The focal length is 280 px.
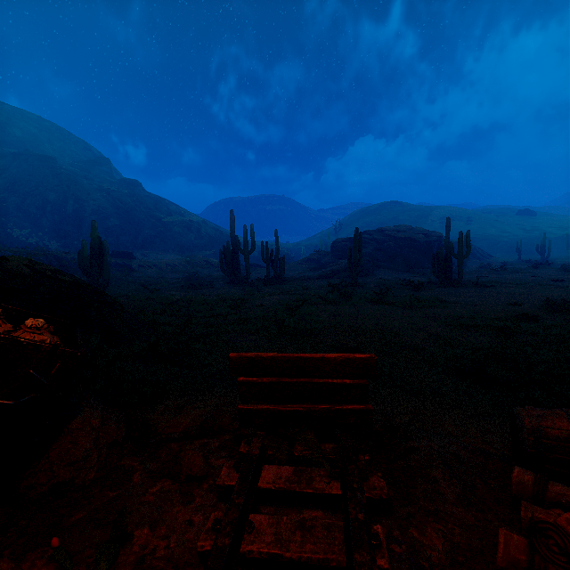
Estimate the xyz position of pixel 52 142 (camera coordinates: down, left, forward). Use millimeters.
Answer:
(-33134, 53779, 66062)

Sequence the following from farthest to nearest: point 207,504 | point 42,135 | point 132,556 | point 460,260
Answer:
point 42,135 > point 460,260 > point 207,504 > point 132,556

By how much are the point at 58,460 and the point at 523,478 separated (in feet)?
11.0

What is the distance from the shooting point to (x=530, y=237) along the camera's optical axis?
61656 mm

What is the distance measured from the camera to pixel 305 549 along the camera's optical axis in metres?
1.54

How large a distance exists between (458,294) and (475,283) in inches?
146

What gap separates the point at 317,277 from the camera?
893 inches

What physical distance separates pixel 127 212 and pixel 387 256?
143 feet

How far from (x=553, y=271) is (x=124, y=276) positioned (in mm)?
35545

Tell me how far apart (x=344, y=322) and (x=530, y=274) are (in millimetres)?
19584

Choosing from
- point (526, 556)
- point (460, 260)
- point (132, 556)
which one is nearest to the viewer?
point (526, 556)

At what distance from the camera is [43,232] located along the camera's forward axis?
38562 mm

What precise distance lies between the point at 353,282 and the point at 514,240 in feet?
208

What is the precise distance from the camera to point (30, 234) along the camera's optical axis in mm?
37031

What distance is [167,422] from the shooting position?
3287 millimetres

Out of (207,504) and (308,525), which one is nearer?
(308,525)

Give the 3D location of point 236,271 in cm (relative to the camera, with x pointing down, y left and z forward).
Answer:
(-106, 374, 2198)

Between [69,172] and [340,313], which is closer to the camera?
[340,313]

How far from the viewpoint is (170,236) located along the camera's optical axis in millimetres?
48594

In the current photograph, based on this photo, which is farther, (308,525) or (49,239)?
(49,239)

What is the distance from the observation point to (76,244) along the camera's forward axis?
38.3 metres

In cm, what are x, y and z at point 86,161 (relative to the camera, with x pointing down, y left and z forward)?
(-2670, 4289, 6169)

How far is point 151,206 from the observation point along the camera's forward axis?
2185 inches
